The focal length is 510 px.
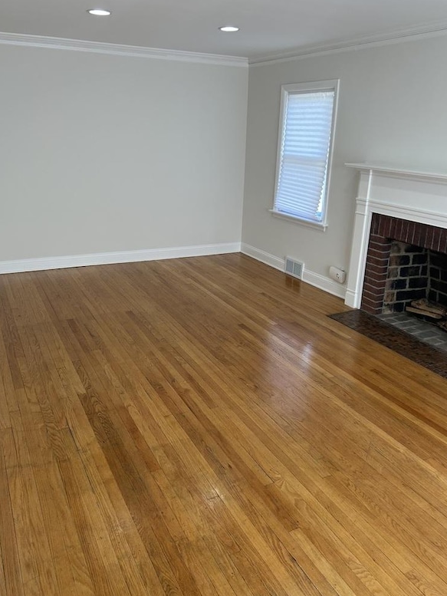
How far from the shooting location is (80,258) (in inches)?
226

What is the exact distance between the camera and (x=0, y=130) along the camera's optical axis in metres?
5.02

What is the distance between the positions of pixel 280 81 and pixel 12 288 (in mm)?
3533

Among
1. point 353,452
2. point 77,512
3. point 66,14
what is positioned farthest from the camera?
point 66,14

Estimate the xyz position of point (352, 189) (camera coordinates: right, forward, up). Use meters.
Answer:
(1.19, 4.72, 1.01)

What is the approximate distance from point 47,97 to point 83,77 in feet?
1.40

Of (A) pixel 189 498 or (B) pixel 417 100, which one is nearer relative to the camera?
(A) pixel 189 498

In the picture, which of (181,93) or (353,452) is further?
(181,93)

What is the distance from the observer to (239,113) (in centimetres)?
618

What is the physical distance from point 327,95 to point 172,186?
2.06 metres

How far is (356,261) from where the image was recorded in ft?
15.2

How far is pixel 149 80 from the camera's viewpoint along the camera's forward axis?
5.54 m

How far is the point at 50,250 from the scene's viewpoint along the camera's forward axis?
18.3 feet

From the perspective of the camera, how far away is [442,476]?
2.49m

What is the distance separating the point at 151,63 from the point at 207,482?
466 cm

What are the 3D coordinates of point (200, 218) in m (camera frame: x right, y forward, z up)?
(-0.29, 6.31, 0.98)

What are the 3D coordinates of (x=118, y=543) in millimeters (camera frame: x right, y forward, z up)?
(-414, 2019, -966)

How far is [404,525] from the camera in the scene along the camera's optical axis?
85.7 inches

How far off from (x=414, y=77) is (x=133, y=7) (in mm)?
2166

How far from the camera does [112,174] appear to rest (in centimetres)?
566

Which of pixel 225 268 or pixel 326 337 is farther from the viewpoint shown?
pixel 225 268

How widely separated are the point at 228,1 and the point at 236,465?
111 inches

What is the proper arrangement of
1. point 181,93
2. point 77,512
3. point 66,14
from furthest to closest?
point 181,93 > point 66,14 > point 77,512
